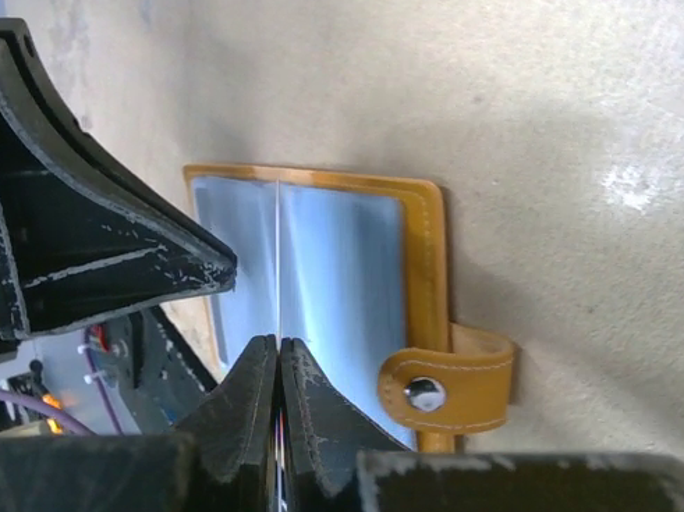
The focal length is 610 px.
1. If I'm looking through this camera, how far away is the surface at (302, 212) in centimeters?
21.1
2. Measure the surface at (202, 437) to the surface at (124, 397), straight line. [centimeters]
44.2
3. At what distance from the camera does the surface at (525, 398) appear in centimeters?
16.3
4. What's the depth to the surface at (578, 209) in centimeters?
13.7
